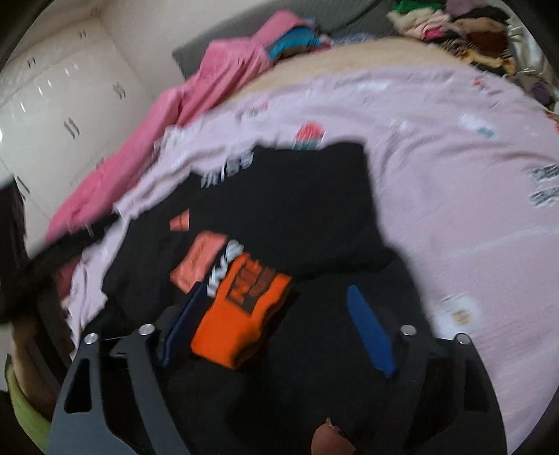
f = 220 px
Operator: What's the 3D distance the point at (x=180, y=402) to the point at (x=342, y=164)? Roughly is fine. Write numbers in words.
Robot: twenty-eight centimetres
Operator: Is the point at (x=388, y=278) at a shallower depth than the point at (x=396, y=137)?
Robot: yes
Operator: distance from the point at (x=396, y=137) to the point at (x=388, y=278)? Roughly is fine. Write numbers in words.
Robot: twenty centimetres
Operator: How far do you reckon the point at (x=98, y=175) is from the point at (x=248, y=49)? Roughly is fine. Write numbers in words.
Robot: one hundred nineteen centimetres
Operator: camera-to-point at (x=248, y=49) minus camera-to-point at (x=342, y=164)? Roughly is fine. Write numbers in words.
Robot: eighty-three centimetres
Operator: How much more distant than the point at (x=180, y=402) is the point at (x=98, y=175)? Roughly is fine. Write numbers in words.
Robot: fifty-seven centimetres
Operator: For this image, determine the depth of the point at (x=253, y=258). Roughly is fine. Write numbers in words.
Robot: twenty centimetres
